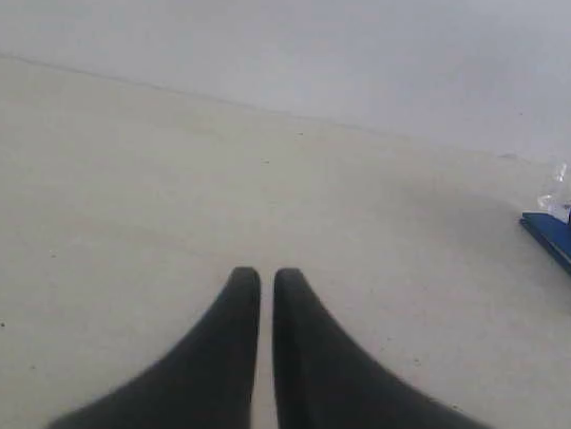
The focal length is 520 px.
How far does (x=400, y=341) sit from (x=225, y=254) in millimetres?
146

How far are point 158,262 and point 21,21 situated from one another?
40.1 cm

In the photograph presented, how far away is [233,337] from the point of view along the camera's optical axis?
0.272 feet

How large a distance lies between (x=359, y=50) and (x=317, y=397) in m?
0.596

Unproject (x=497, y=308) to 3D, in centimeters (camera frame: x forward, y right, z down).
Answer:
(43.2, 17.1, 7.5)

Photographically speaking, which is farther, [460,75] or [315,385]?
[460,75]

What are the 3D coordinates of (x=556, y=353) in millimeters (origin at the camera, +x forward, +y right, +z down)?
(403, 202, 103)

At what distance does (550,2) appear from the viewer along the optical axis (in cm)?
57.3

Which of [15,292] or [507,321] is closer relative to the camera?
[15,292]

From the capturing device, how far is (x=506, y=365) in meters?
0.382

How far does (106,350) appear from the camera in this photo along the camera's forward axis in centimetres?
31.7

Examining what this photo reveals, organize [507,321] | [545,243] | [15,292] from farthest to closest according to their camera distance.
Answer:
[545,243] > [507,321] > [15,292]

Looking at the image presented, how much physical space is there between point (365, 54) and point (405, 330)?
0.358 meters

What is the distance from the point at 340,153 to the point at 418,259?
18.7 centimetres

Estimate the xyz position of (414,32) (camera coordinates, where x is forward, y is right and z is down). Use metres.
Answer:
(0.599, 0.150, -0.212)

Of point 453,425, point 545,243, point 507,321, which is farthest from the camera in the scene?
point 545,243

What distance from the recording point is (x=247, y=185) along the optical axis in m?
0.504

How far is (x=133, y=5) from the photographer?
23.02 inches

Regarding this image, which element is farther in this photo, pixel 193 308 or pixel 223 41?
pixel 223 41

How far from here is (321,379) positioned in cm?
7.1

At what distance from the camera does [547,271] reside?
49.3 centimetres

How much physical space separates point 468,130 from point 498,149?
0.052m

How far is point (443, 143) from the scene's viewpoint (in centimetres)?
69.0
